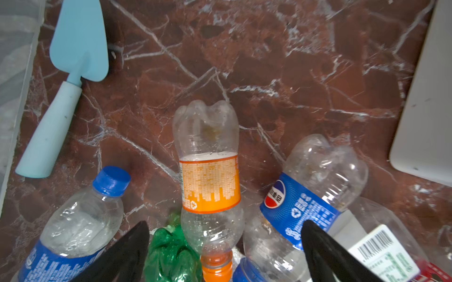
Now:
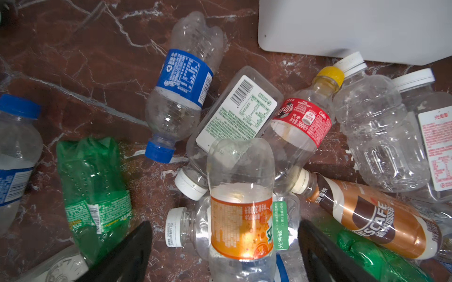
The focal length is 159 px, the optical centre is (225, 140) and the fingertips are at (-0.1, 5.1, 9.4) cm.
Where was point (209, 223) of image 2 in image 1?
out of view
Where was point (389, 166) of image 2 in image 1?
out of view
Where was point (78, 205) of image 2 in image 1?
out of view
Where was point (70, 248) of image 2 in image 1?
out of view
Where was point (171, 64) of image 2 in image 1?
[299, 209]
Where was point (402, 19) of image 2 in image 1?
out of view
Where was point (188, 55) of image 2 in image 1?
[325, 205]
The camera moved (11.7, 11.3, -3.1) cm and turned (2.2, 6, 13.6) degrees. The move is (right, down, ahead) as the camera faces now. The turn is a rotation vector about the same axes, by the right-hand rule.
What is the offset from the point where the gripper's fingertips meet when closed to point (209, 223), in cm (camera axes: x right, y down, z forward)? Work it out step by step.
Same point in image 1: out of view, so can't triangulate
Depth ≈ 17.7 cm
Right of the camera ≈ -1.7 cm
Down from the camera ≈ 8.6 cm
Offset = (right, down, depth) - fingertips = (-1.7, 8.6, 17.7) - (-0.1, 5.1, 9.4) = (-1.6, 3.5, 8.3) cm
Would closing now pinch that exact spot? no
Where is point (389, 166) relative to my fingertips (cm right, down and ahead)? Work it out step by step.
Same point in image 1: out of view, so can't triangulate
Depth ≈ 18.2 cm
Right of the camera = (x - centre x) * depth / focal length = (389 - 225) * 18.2 / 159 = 18.8 cm
Down from the camera = (y - centre y) * depth / focal length = (166 - 140) * 18.2 / 159 = 3.0 cm
Offset = (right, down, depth) - fingertips = (18.8, 3.0, 18.2) - (-0.1, 5.1, 9.4) = (18.9, -2.1, 8.8) cm
Would closing now pinch that exact spot? no
